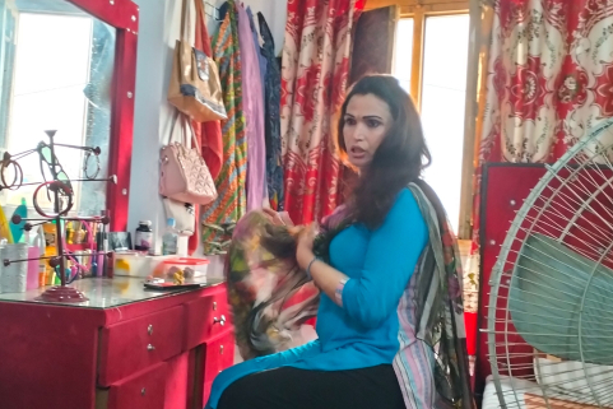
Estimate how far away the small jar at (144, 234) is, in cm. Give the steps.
Opposite edges: (145, 220), (142, 251)
Actual size ~ 9.7 cm
Size in pixels = sqrt((145 - 142)**2 + (251 - 220)**2) = 31 px
Focal length ~ 670 px
Distance = focal length * actual size / size in pixels = 670 * 9.7 / 31 = 209.6 cm
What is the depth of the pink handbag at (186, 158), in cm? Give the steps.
Opposite edges: (176, 112), (212, 202)
Actual size ~ 32.5 cm
Size in pixels = sqrt((212 - 176)**2 + (202 - 112)**2) = 97 px
Distance = focal length * actual size / size in pixels = 670 * 32.5 / 97 = 224.5 cm
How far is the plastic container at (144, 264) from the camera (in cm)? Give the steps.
Opposite edges: (115, 252), (175, 256)
Actual size ~ 17.7 cm
Size in pixels = sqrt((175 - 115)**2 + (256 - 252)**2) = 60 px
Distance = focal length * actual size / size in pixels = 670 * 17.7 / 60 = 197.7 cm
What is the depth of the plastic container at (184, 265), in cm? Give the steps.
Opposite edges: (154, 266), (207, 270)
Actual size ~ 15.2 cm
Size in pixels = sqrt((207 - 154)**2 + (270 - 266)**2) = 53 px
Distance = focal length * actual size / size in pixels = 670 * 15.2 / 53 = 192.2 cm
